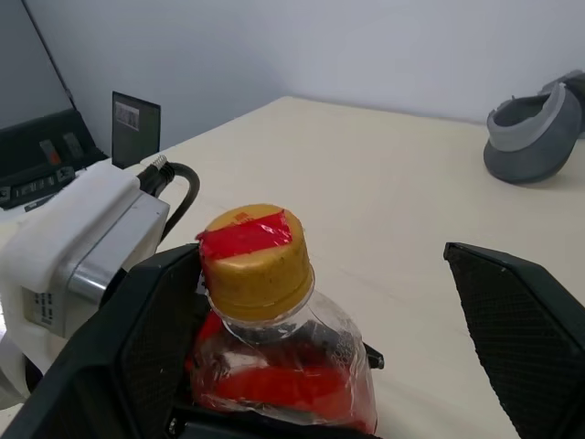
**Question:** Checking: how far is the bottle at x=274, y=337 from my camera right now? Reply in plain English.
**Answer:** It's 10.6 cm away.

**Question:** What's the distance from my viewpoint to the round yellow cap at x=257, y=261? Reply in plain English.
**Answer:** It's about 8.4 cm away.

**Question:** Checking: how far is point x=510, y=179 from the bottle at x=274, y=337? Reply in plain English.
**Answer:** I'd say 40.4 cm.

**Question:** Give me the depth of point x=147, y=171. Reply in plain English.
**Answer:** Maybe 13.1 cm.

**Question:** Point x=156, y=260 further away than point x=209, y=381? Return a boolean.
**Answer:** false

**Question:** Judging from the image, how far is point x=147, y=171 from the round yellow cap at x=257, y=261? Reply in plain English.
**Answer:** 7.0 cm

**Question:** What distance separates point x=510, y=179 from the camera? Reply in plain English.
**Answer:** It's roughly 40.7 cm from the lens.

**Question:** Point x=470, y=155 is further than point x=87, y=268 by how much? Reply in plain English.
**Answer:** It's 38.1 cm farther away.

